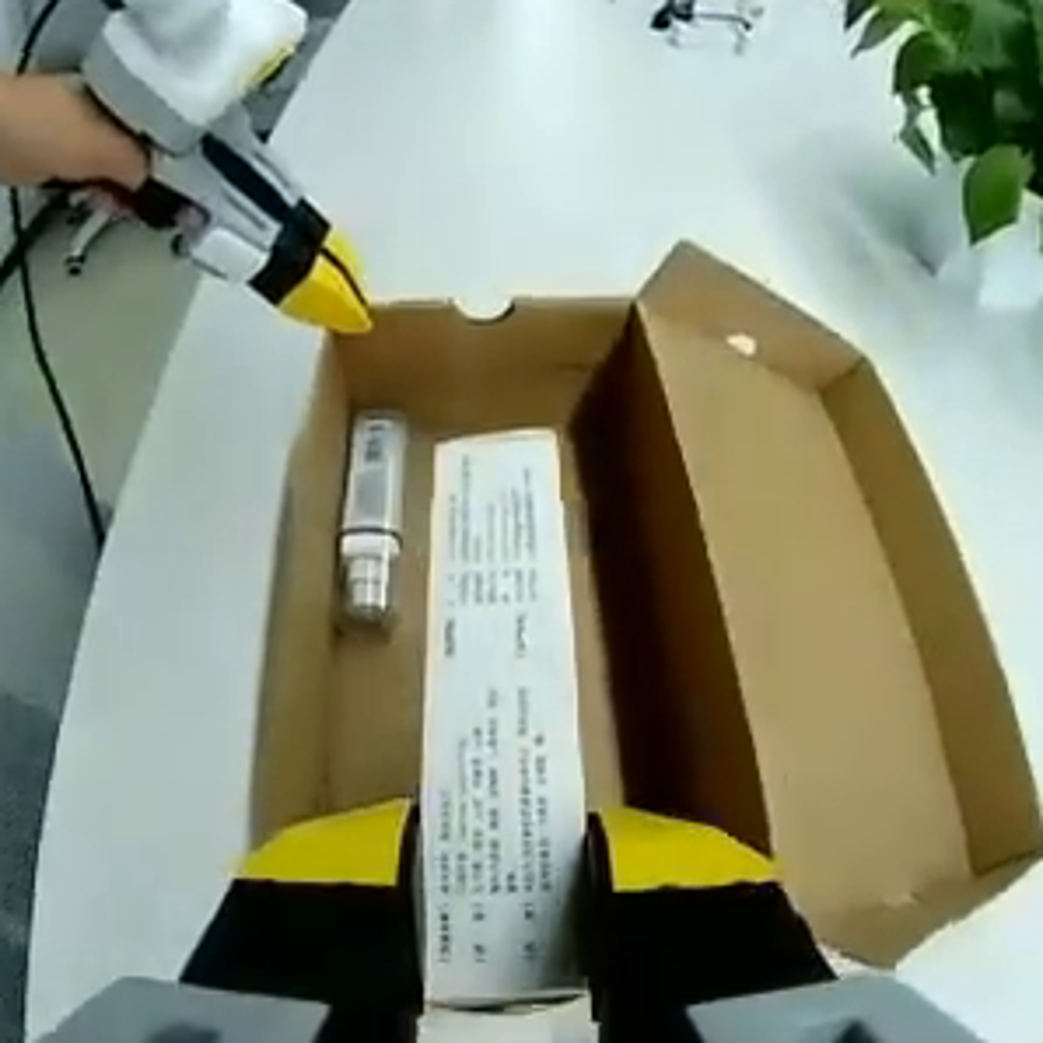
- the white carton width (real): 3 centimeters.
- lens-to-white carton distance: 12 centimeters.
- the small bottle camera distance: 34 centimeters.
